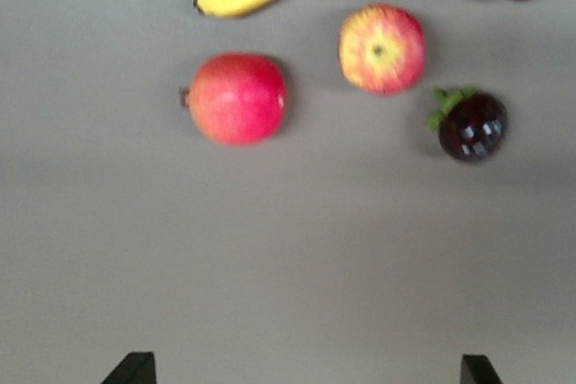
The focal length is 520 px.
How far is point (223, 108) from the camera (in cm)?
40.3
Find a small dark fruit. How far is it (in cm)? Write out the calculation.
Pixel: (471, 119)
Edges: (428, 124), (507, 124)
Size in the image = 507 - 428 = 79 px
Real size ≈ 6.4 cm
Depth = focal length · real size / size in the image = 520 · 6.4 / 79 = 42.1 cm
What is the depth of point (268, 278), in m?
0.528
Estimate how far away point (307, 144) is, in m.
0.480
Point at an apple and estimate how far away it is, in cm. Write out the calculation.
Pixel: (382, 39)
Edges: (382, 3), (382, 94)
Size in the image = 94 - 3 = 91 px
Real size ≈ 6.7 cm
Depth = focal length · real size / size in the image = 520 · 6.7 / 91 = 38.3 cm
